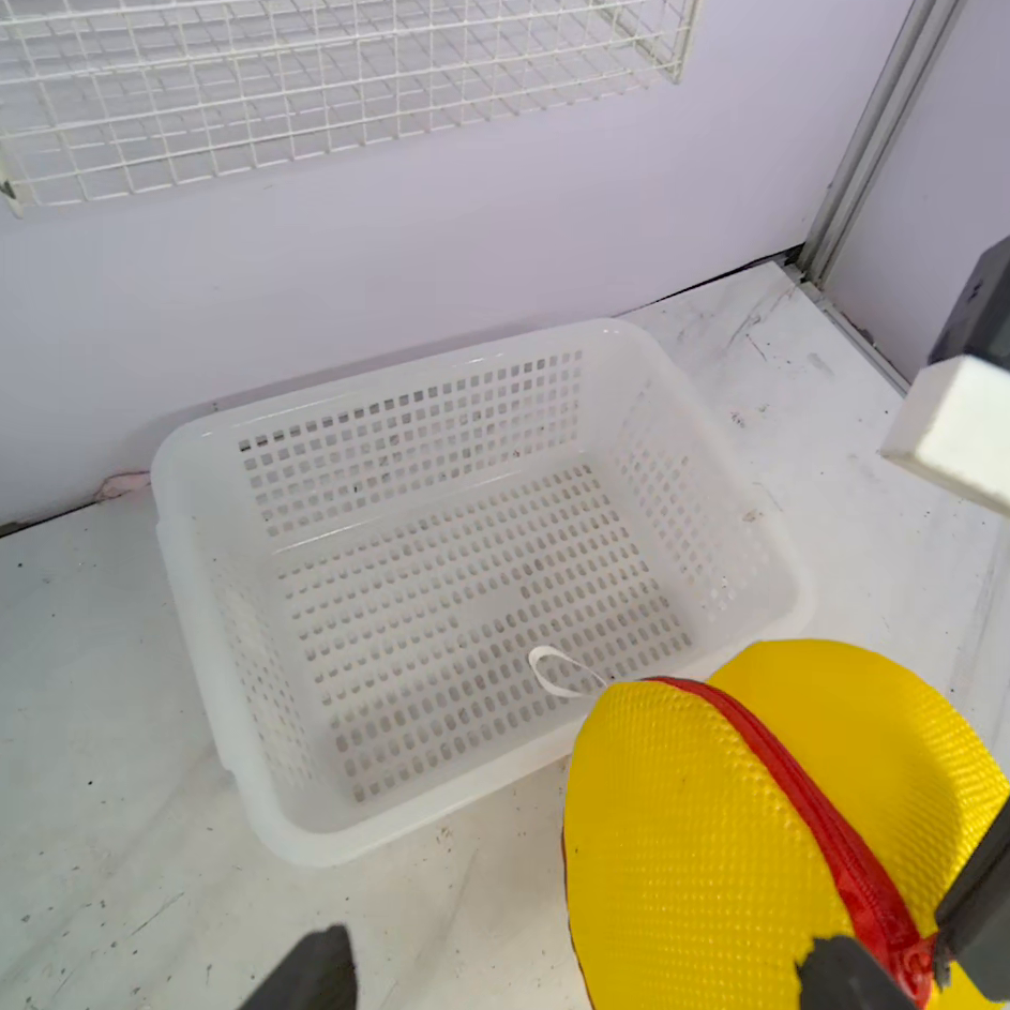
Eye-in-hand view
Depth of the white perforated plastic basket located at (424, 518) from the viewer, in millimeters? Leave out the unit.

553

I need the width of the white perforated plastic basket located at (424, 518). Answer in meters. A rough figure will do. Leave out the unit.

0.35

